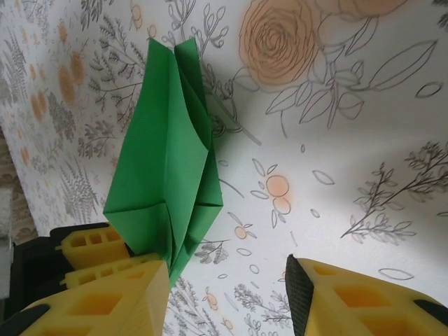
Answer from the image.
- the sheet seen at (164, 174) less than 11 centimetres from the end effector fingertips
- Yes.
